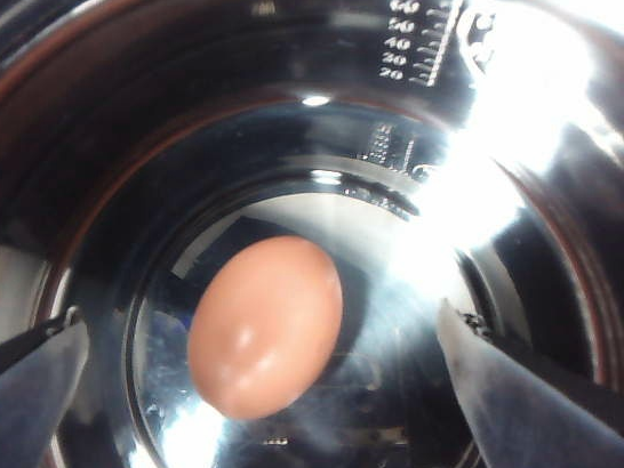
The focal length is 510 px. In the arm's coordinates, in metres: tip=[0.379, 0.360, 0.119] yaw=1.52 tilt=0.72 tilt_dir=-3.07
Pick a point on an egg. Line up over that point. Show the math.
Egg: pixel (266, 327)
Spot straight below the gripper: (270, 327)
Offset right in the image ≈ -0.001 m
Offset up in the image ≈ 0.000 m
Image right, in the arm's axes = (cos(yaw), sin(yaw)) = (cos(1.52), sin(1.52)) = (0.051, 0.999)
Image up, in the arm's axes = (-sin(yaw), cos(yaw)) = (-0.999, 0.051)
Move = offset right × image right + offset up × image up = -0.001 × (0.051, 0.999) + 0.000 × (-0.999, 0.051) = (0.000, -0.001) m
Goal = tip + move = (0.379, 0.360) + (0.000, -0.001) = (0.379, 0.359) m
Distance to move = √(0.000² + (-0.001)²) = 0.001 m
Lined up to begin with (within 0.02 m)? 0.001 < 0.02, so yes
